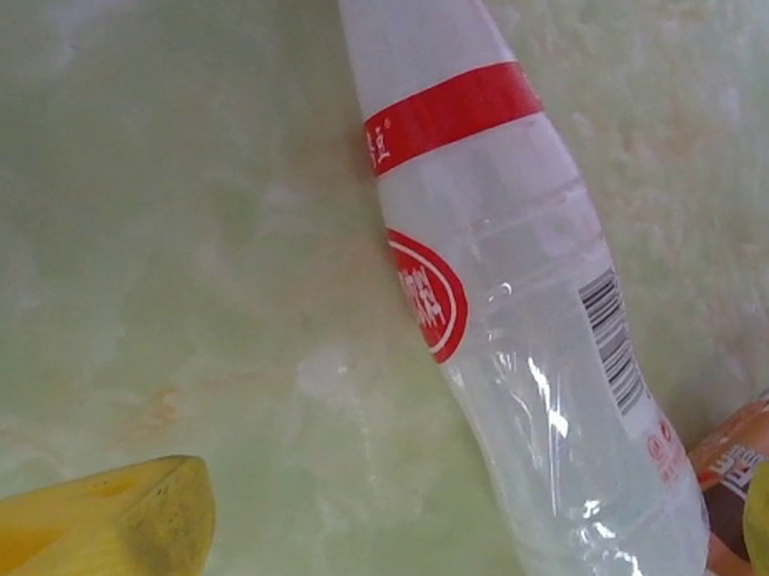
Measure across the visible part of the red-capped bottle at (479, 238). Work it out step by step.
True span ≈ 5.2 cm
Opposite edges: (396, 270), (589, 198)
Span in pixels = √((589 - 396)² + (270 - 198)²) = 206 px
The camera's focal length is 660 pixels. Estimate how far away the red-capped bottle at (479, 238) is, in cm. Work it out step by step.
Distance from the camera = focal length · true span / span in pixels = 660 · 5.2 / 206 = 16.7 cm
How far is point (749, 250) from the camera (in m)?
0.33
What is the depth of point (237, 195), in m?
0.16
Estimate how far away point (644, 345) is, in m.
0.27
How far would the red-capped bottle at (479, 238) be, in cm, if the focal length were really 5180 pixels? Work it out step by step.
Distance from the camera = focal length · true span / span in pixels = 5180 · 5.2 / 206 = 130.8 cm
